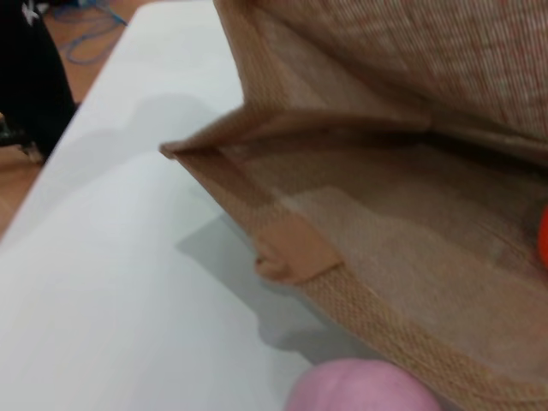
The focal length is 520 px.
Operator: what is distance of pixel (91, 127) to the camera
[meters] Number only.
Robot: 0.402
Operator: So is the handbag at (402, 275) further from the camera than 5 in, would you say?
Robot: yep
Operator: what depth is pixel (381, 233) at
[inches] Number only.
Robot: 10.6
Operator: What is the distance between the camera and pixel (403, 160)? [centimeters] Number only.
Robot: 32.3
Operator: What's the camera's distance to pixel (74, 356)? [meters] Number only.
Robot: 0.246
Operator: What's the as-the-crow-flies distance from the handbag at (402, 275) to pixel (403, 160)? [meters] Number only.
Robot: 0.098
